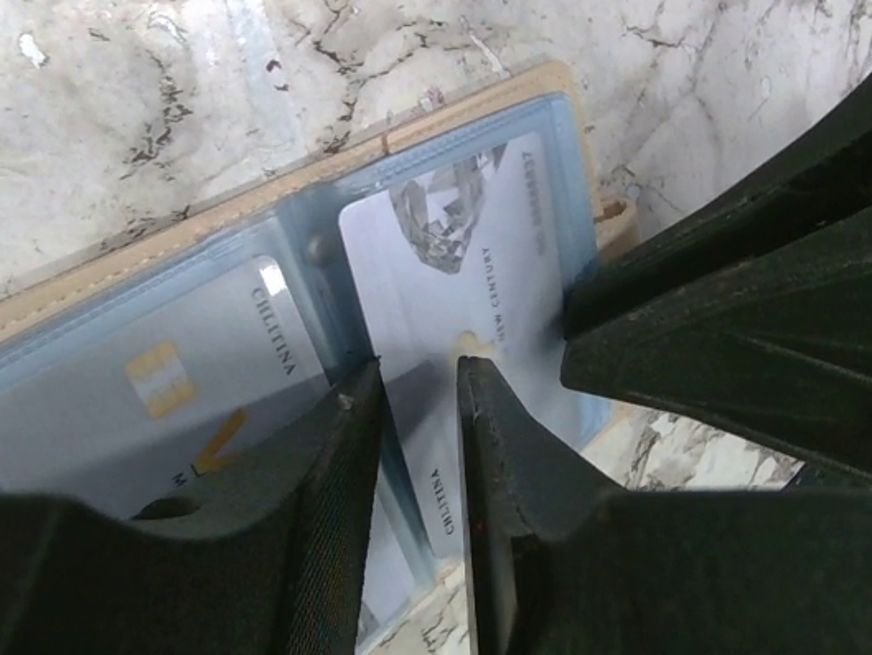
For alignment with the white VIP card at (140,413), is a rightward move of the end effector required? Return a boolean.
False

